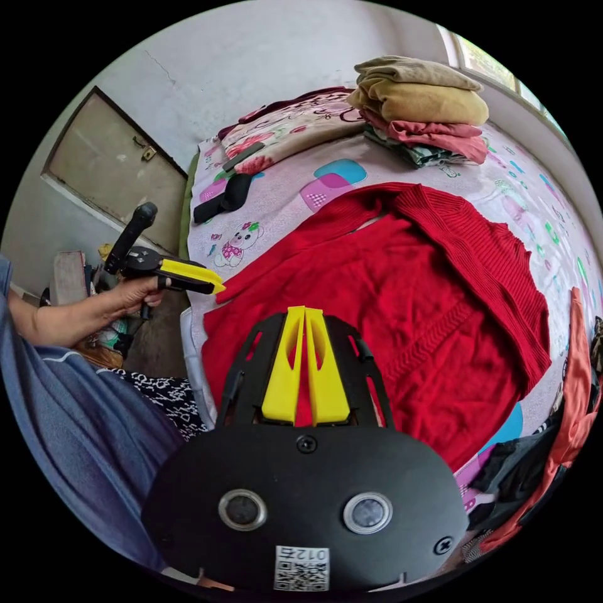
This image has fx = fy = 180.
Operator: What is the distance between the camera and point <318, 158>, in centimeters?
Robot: 50.6 cm
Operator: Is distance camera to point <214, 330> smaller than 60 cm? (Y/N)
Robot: Y
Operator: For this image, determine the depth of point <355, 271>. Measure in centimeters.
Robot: 33.6 cm
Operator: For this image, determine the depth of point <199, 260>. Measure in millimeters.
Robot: 490 mm
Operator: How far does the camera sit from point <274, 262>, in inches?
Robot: 15.5 in
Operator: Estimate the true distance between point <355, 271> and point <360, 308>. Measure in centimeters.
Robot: 7.7 cm
